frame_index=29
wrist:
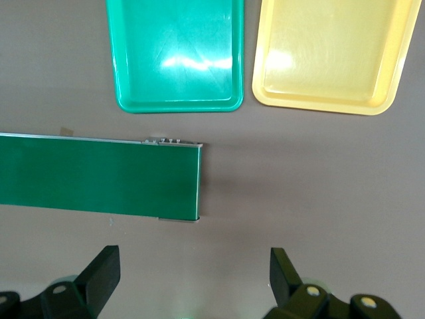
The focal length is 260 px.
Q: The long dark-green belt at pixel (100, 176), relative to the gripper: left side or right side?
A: Easy: left.
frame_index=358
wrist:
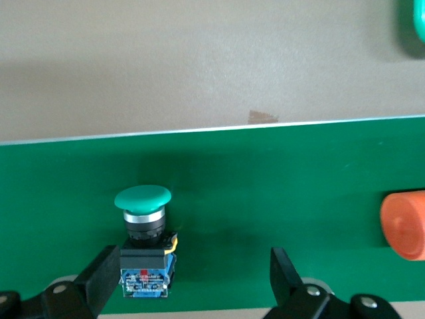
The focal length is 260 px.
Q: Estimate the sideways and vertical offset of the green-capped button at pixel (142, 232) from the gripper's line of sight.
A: 3.8 centimeters to the left and 0.9 centimeters up to line up with the green-capped button at pixel (142, 232).
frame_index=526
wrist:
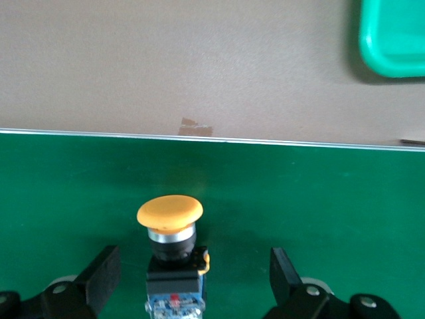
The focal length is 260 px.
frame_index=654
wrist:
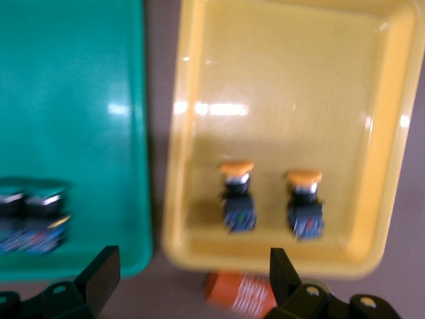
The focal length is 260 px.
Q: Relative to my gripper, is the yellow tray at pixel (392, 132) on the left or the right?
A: I'd say right.
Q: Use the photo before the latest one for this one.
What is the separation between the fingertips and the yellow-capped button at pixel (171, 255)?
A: It measures 2.5 centimeters.
